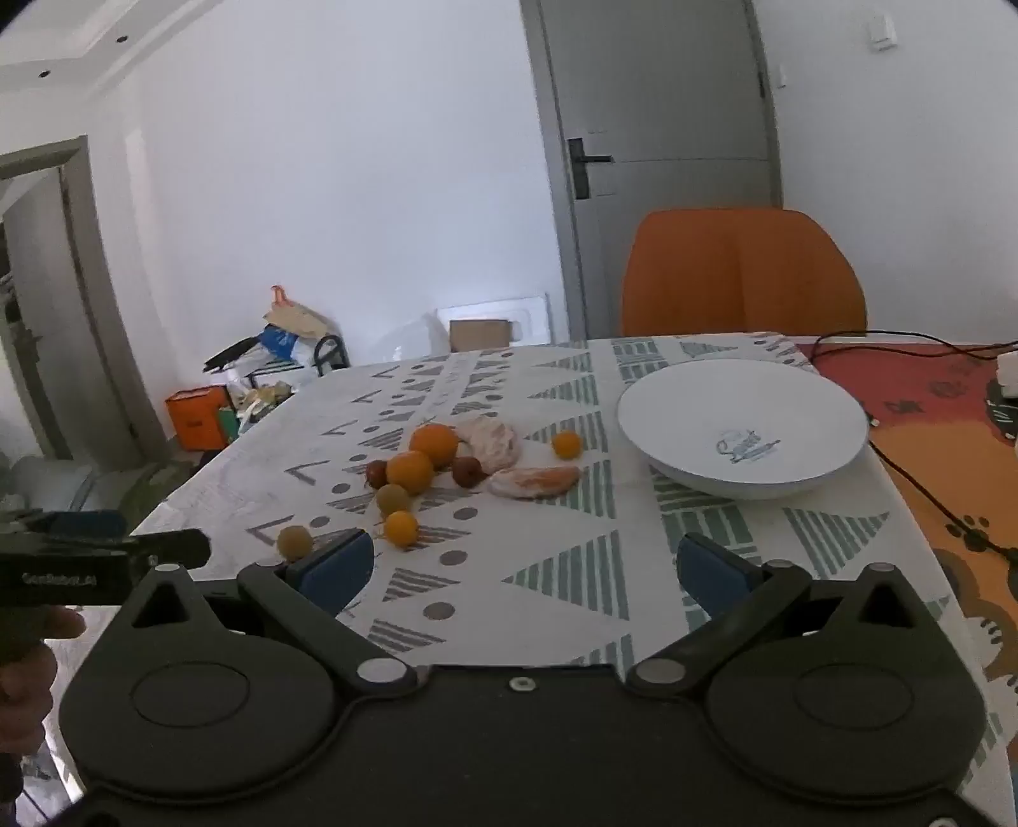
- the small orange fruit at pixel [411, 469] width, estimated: 1.5in
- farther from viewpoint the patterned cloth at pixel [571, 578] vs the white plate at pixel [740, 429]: The white plate
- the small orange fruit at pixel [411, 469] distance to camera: 14.6in
